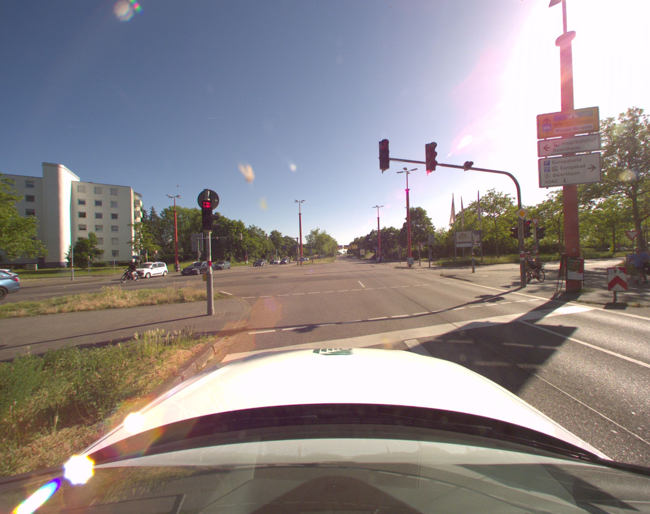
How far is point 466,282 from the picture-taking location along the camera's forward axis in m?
13.4

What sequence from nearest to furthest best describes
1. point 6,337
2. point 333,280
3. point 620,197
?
point 6,337, point 333,280, point 620,197

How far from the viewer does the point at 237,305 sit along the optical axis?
8103 millimetres

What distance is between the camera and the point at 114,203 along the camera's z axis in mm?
55848

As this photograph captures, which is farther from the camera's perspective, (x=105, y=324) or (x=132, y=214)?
(x=132, y=214)

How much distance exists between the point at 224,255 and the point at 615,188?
223 feet

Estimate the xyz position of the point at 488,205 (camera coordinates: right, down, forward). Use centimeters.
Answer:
(2349, -722, 3591)

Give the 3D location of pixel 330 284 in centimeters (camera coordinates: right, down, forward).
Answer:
(6, 160, 1373)

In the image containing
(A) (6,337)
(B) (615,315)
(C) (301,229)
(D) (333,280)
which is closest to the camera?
(A) (6,337)

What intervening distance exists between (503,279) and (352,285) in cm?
908

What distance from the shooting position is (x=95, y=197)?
53.8m

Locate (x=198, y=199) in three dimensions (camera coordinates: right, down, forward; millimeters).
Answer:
(-3764, -1594, 6997)

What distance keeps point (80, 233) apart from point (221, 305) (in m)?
67.1

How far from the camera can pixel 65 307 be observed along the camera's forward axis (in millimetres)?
8287

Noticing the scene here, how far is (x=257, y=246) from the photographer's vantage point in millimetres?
76985

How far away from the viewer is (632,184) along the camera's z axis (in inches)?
884

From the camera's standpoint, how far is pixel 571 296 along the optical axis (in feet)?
28.4

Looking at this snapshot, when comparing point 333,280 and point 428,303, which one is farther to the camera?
point 333,280

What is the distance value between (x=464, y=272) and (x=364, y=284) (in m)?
12.2

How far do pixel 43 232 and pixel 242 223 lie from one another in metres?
38.8

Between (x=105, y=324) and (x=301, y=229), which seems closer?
(x=105, y=324)

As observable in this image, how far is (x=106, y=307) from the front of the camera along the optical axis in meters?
8.45

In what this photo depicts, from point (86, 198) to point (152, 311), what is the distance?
2652 inches
